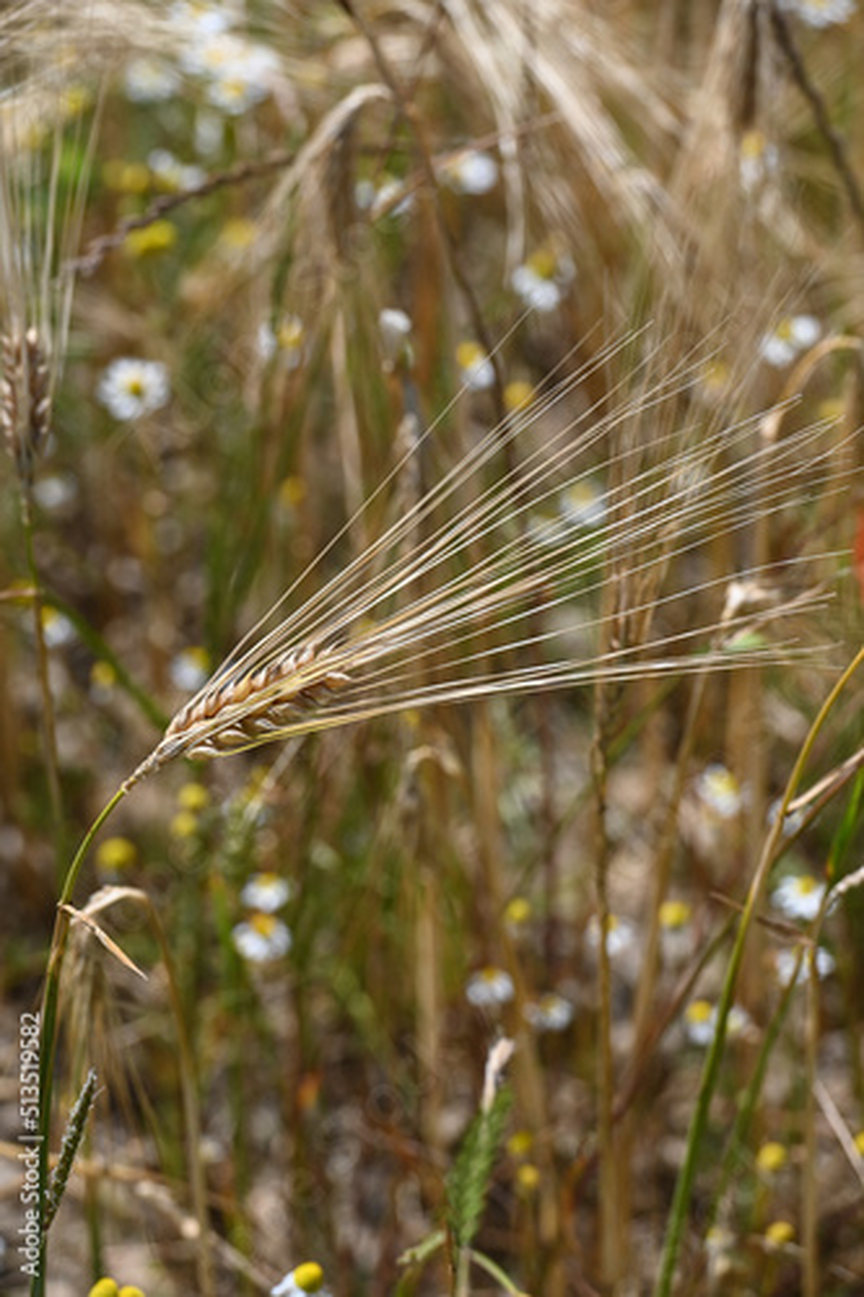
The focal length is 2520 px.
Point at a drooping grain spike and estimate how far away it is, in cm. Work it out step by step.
Pixel: (250, 706)
Edges: (128, 782), (333, 665)
Apparent span = √((333 - 128)² + (782 - 665)²) = 236 px
Physical span ≈ 6.0 cm
Distance = focal length × physical span / apparent span = 2520 × 6.0 / 236 = 64.1 cm
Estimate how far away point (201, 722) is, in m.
0.640
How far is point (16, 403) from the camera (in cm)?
77.1
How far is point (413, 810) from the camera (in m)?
0.894
